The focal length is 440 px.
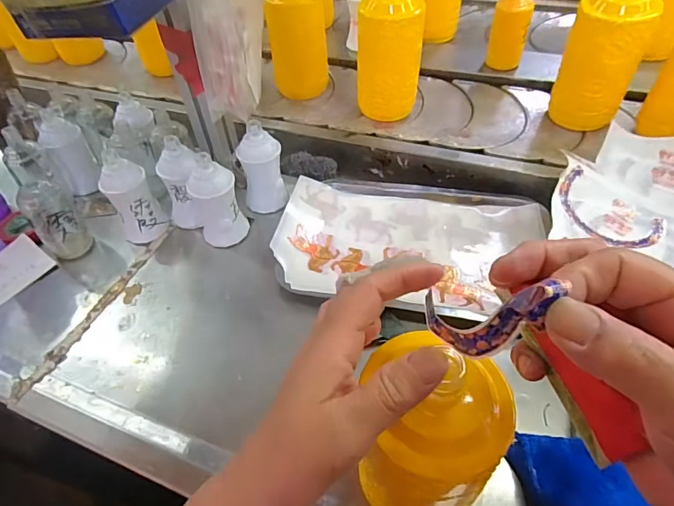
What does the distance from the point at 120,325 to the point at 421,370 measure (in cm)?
39.6

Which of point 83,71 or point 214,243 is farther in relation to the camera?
point 83,71

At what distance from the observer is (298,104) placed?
0.721 m

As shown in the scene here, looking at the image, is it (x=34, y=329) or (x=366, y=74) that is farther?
(x=366, y=74)

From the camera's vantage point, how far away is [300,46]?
669 mm

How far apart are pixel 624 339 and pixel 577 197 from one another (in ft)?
1.248

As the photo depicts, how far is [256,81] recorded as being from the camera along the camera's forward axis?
20.23 inches

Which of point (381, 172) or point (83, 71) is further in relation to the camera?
point (83, 71)

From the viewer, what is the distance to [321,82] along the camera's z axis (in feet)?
2.372

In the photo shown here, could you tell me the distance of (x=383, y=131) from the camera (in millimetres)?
649

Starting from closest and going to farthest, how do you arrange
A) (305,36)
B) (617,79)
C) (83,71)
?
1. (617,79)
2. (305,36)
3. (83,71)

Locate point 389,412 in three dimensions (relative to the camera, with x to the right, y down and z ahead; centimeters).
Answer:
(2.3, 7.1, 19.7)

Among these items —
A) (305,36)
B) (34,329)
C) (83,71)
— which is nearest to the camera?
(34,329)

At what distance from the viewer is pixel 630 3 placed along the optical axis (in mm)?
531

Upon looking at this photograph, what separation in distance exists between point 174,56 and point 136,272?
26.0cm

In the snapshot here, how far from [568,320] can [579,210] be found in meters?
0.366

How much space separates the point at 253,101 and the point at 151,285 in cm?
25.1

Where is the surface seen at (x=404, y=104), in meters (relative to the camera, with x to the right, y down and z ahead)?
(0.097, -0.217, 0.651)

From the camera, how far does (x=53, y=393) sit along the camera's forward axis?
41.6 centimetres

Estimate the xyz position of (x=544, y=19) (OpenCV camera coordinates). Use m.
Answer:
(0.394, -0.446, 0.867)

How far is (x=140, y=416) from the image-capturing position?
401 millimetres

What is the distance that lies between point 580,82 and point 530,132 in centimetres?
8.2

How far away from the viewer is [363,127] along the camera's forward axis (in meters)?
0.657
